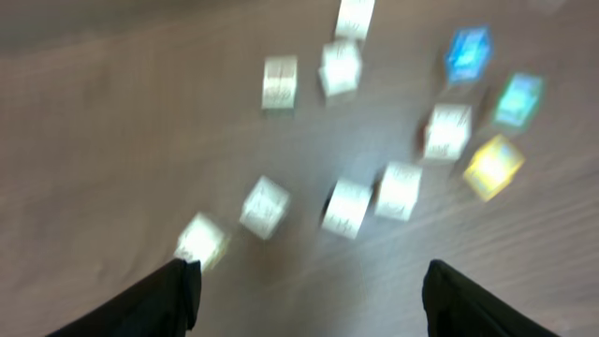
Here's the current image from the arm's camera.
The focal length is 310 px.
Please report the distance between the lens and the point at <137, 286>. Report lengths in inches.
2.8 in
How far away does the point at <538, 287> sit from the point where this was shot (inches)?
10.3 in
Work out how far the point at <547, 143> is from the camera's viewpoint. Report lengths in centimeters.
28.3 cm
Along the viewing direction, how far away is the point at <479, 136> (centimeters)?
28.8 cm
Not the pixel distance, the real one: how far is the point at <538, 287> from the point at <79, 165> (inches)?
17.8 in
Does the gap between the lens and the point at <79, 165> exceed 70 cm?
no
